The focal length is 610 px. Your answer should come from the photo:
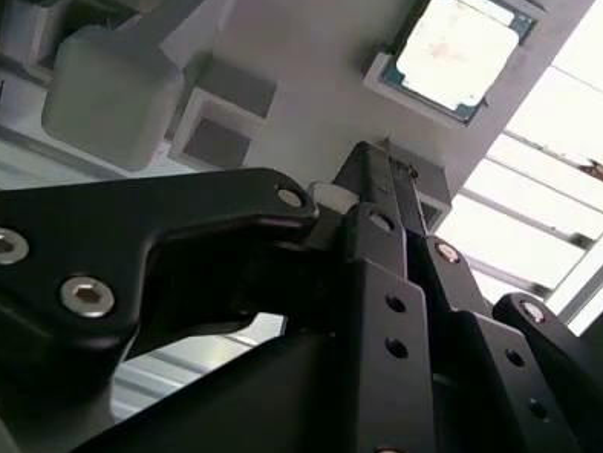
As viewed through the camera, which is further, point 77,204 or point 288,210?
point 288,210

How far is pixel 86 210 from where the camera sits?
8.8cm

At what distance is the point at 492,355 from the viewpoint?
0.303 ft

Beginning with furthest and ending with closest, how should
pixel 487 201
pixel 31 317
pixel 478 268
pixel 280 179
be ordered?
pixel 478 268
pixel 487 201
pixel 280 179
pixel 31 317

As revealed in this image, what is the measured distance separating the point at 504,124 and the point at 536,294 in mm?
117

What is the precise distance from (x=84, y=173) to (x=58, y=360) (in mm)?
284

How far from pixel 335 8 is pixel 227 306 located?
0.193 m

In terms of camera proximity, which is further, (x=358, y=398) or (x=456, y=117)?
(x=456, y=117)

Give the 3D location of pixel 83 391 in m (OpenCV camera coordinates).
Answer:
(-0.026, 0.020, 0.075)

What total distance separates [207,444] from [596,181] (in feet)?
0.970

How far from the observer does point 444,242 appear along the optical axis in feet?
0.446

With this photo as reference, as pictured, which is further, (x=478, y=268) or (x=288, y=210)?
(x=478, y=268)

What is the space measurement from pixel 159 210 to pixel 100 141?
0.071m

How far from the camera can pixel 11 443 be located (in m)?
0.067

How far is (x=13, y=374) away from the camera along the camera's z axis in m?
0.072

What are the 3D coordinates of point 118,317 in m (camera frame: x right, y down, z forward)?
(-0.022, 0.011, 0.074)

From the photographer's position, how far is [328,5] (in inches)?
10.49

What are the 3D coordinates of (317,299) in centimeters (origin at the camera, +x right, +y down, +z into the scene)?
(0.3, 1.3, 11.2)

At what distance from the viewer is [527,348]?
0.101m

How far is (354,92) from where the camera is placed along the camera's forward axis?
0.945ft

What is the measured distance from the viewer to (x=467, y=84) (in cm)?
26.5

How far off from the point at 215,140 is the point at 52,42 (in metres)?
0.081

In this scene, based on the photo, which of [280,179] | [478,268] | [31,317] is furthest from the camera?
[478,268]
